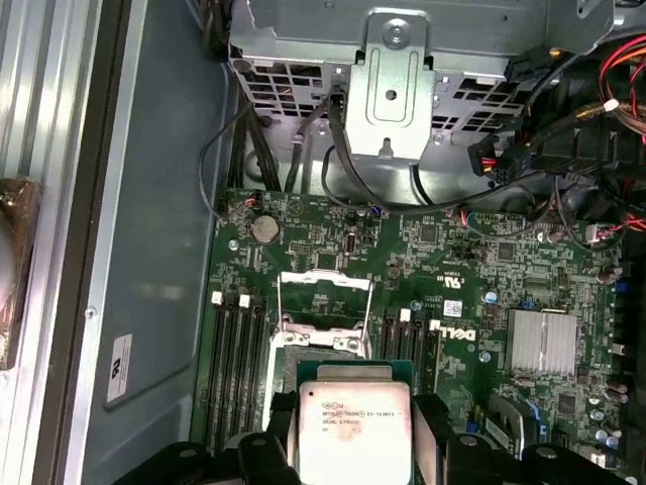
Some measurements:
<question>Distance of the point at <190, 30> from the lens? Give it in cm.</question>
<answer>~23.4 cm</answer>
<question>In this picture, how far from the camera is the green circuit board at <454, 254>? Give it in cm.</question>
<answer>~29.9 cm</answer>
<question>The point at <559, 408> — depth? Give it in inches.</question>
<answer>~11.3 in</answer>
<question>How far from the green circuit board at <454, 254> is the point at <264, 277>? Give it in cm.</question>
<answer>~14.4 cm</answer>
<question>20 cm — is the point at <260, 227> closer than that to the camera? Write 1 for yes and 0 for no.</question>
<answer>0</answer>
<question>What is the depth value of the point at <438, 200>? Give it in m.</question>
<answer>~0.315 m</answer>
